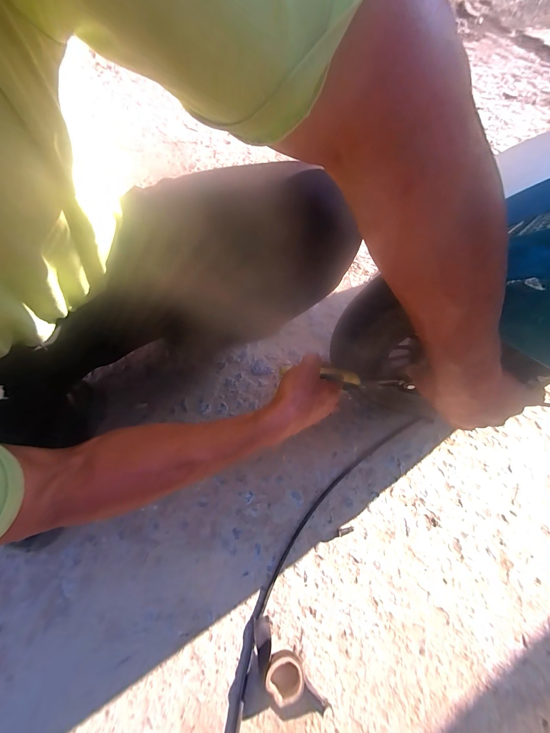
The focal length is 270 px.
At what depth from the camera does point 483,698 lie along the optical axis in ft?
1.176

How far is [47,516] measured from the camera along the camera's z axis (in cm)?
24.8

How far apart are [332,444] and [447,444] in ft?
0.720

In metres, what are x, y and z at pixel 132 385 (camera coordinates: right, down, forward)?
(-0.302, 0.041, 0.582)

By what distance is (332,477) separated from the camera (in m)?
0.493

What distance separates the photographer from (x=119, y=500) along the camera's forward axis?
0.273m

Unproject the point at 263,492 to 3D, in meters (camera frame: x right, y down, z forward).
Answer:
(-0.020, 0.222, 0.484)

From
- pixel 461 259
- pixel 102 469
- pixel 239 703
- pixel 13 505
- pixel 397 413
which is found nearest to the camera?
pixel 461 259

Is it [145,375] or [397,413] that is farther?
[145,375]

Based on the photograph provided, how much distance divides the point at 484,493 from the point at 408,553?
17.6 cm

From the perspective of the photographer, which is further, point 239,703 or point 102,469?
point 239,703

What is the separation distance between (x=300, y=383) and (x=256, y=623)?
1.183 ft

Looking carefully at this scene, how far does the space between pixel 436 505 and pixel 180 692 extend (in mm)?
466

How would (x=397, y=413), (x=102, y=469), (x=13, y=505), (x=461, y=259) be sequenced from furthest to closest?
1. (x=397, y=413)
2. (x=102, y=469)
3. (x=13, y=505)
4. (x=461, y=259)

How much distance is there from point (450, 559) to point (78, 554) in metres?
0.596

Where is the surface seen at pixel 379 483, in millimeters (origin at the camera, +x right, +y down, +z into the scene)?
(187, 209, 492)

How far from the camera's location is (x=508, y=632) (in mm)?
390

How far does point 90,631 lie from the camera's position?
401 mm

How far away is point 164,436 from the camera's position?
0.305 meters

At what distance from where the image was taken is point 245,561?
0.438 metres

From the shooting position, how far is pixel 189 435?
306mm

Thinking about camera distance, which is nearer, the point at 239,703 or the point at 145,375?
the point at 239,703

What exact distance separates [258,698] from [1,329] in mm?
524
